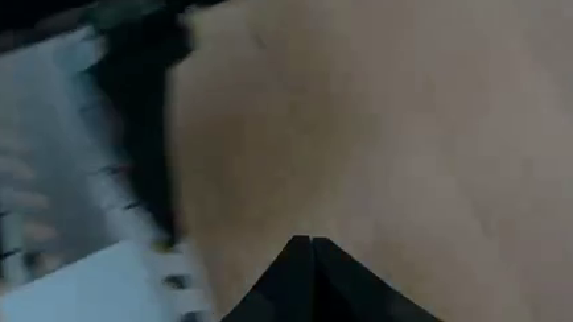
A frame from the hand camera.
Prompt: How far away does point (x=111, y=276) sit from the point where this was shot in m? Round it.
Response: 0.13 m.

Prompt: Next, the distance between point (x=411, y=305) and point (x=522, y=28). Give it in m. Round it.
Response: 0.14 m.

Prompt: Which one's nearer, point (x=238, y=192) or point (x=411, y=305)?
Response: Point (x=411, y=305).

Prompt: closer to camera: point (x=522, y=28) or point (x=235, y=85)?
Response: Point (x=522, y=28).

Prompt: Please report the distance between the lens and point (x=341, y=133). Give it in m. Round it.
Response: 0.18 m.

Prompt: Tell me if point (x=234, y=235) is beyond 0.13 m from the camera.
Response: Yes.

